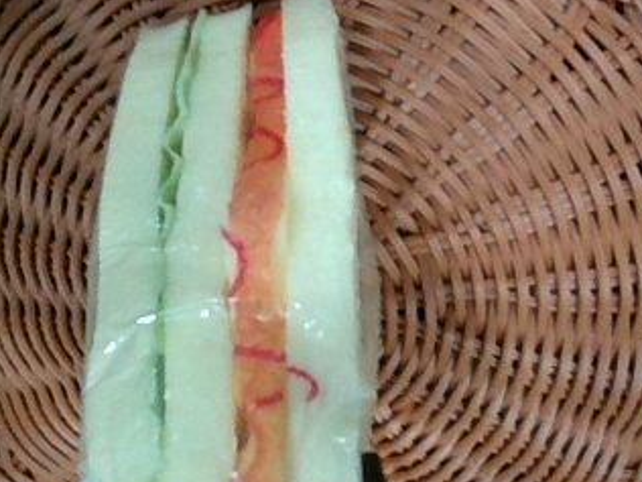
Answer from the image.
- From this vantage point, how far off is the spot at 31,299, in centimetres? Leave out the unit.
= 22.7
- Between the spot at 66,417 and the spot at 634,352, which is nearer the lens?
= spot at 634,352
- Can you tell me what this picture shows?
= A sandwich in clear wrapping, with green and orange-red fillings between pale slices of bread, is resting on a brown woven surface.
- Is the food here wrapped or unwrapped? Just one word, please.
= Wrapped
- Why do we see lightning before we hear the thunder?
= Light travels much faster than sound, so the flash reaches us first.
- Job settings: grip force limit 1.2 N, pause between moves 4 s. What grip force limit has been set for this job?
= The grip force limit is set to 1.2 N.
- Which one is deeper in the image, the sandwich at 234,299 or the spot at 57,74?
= spot at 57,74
